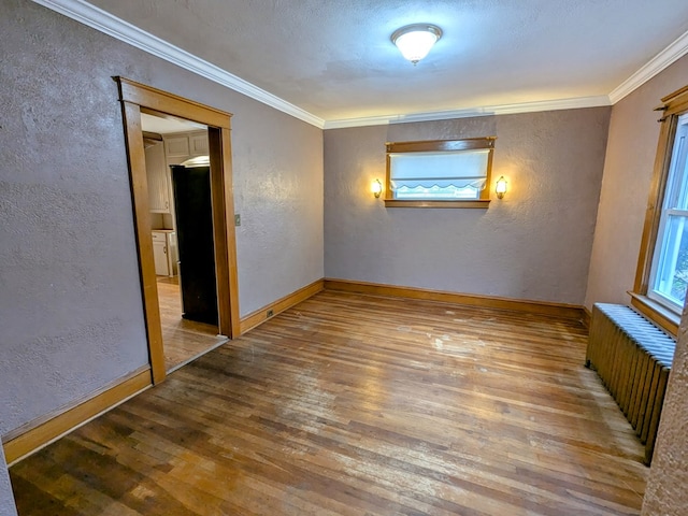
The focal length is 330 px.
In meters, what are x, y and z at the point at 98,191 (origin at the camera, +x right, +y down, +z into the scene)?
(-1.64, -0.44, 2.18)

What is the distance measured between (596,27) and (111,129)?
3.34 meters

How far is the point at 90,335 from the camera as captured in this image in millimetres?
2217

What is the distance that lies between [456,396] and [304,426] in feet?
3.86

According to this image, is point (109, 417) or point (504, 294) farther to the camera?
point (504, 294)

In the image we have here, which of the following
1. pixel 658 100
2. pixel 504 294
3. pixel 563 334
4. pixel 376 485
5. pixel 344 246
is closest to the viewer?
pixel 376 485

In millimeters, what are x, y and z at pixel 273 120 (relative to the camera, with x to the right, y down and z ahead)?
(-827, -1610, 3830)

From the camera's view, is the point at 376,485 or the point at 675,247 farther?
the point at 675,247

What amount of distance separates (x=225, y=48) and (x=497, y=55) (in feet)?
7.10

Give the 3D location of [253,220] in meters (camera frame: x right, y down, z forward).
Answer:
(-1.01, -0.41, 3.64)

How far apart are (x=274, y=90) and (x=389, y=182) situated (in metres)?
2.02

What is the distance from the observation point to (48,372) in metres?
2.01

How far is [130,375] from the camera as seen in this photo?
2.48 metres

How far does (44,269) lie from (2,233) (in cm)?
28

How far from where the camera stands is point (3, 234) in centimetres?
176

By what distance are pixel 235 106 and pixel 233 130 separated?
24 centimetres

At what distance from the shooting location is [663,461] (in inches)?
24.3

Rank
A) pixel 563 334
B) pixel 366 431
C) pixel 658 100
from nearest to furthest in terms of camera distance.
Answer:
pixel 366 431 → pixel 658 100 → pixel 563 334

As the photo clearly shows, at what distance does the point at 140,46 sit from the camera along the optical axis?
2332mm

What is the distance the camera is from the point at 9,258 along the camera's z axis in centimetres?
179

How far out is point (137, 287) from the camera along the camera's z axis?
2.48 meters

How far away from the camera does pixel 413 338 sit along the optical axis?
355cm

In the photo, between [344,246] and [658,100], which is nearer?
[658,100]
